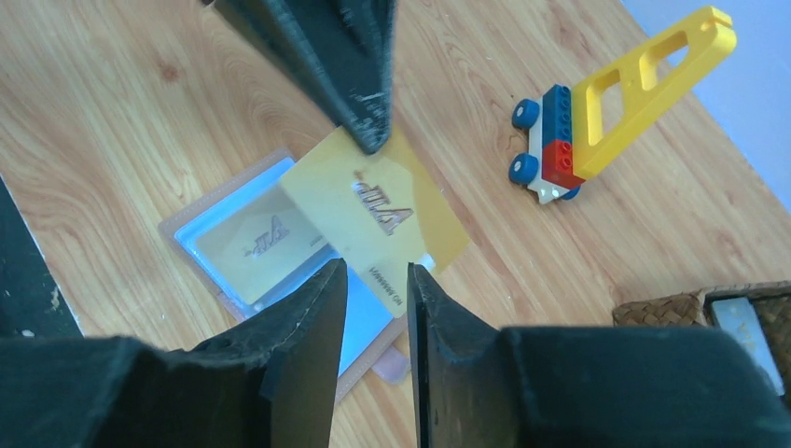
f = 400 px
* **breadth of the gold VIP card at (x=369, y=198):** 0.053 m.
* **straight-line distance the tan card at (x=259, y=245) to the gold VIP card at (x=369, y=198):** 0.126 m.
